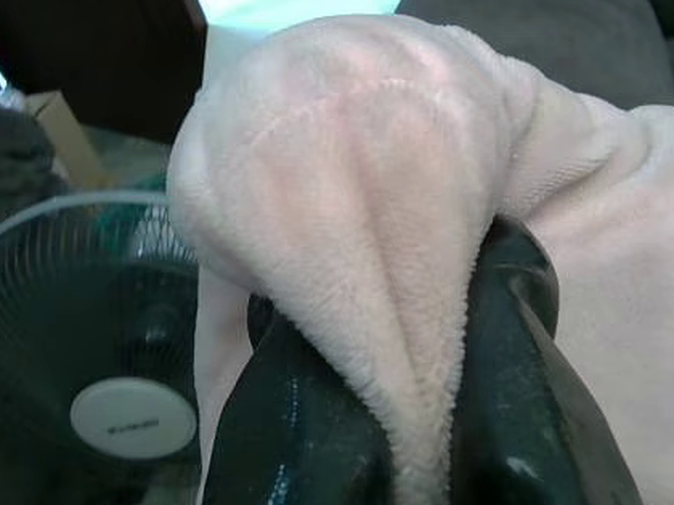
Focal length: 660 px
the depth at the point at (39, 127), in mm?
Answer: 698 millimeters.
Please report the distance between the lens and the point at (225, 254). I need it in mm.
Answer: 67 millimeters.
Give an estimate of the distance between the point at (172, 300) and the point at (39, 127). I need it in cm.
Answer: 26.8 centimeters.
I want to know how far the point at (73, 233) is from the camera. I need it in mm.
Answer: 513 millimeters.
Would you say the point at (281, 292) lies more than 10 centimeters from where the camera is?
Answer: No.
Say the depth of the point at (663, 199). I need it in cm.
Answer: 11.1 centimeters.
